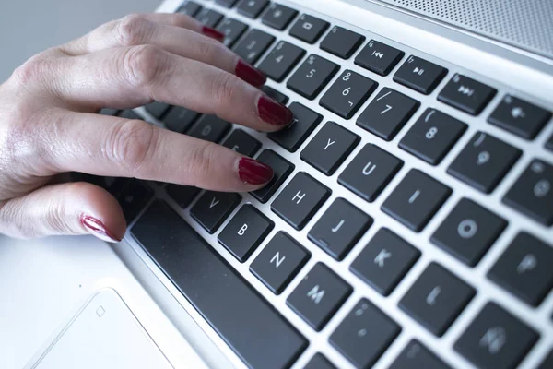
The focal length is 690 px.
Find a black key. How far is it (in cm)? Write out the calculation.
Location: (468, 232)
Endpoints: (438, 245), (500, 217)
Size in pixels = √((500 - 438)² + (245 - 217)²) = 68 px
Actual size ≈ 1.9 cm
Depth = focal length × actual size / size in pixels = 690 × 1.9 / 68 = 19.3 cm
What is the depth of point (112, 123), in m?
0.247
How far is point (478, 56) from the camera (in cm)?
22.1
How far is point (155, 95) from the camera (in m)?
0.254
